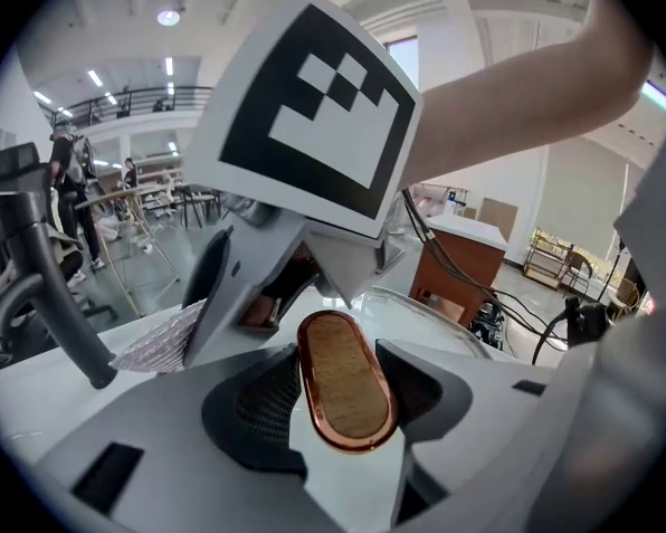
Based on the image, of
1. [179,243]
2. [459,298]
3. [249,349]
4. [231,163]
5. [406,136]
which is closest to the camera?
[231,163]

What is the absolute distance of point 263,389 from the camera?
0.04 metres

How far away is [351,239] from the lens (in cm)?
6.4

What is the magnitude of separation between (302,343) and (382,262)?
2.39 inches

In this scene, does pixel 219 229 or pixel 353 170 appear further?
pixel 219 229

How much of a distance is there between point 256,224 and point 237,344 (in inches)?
2.94

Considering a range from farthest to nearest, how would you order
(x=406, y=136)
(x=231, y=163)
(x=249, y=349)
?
(x=249, y=349) > (x=406, y=136) > (x=231, y=163)

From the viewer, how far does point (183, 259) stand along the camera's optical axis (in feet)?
4.05

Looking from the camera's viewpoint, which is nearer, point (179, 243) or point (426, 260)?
point (426, 260)

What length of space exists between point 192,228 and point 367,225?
2.84 m

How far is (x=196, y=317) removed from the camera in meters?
0.10

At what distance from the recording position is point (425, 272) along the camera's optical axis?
89.3cm

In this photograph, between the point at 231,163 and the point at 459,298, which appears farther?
the point at 459,298

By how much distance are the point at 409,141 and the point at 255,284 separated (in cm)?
9.2

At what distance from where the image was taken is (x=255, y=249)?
0.219 feet

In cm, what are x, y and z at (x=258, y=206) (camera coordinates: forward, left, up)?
(6.1, 3.0, 2.4)

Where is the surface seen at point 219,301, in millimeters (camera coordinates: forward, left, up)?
(81, 61, -19)

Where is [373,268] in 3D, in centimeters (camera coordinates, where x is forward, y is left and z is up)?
(9.3, -2.3, -0.1)

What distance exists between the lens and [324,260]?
6.5cm

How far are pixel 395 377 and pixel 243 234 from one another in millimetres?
95

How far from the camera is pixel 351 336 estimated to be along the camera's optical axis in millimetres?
69

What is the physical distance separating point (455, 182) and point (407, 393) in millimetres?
3400

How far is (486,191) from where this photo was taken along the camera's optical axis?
204.7cm
